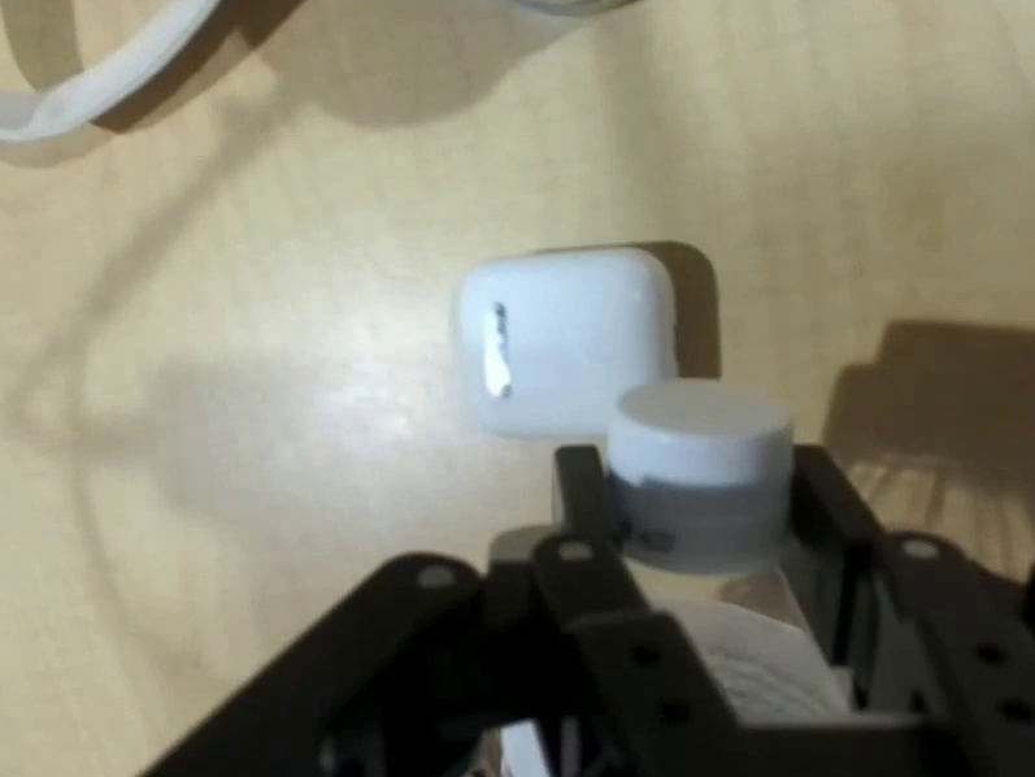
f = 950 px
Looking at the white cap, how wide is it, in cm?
3.0
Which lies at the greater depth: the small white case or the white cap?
small white case
